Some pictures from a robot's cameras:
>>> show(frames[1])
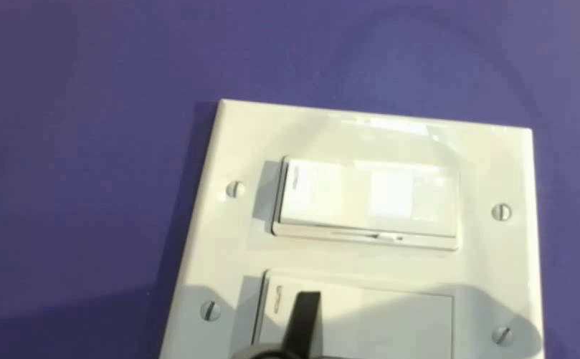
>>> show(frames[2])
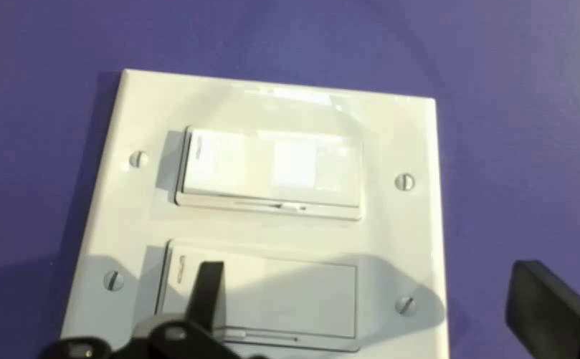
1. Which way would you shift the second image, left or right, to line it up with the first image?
Right.
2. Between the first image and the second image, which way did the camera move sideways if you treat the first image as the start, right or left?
Right.
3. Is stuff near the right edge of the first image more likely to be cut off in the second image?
No.
